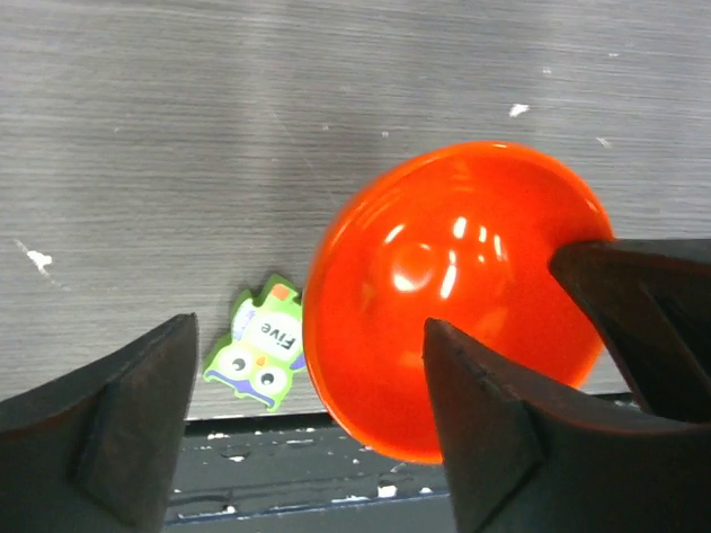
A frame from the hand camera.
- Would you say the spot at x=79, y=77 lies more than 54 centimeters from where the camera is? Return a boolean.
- false
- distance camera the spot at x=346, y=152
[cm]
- 27.1 centimeters
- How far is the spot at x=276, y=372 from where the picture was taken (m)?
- 0.272 meters
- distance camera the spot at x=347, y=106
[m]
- 0.265 meters
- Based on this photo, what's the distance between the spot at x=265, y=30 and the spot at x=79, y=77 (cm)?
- 9.4 centimeters
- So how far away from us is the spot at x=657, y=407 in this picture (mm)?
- 156 millimeters
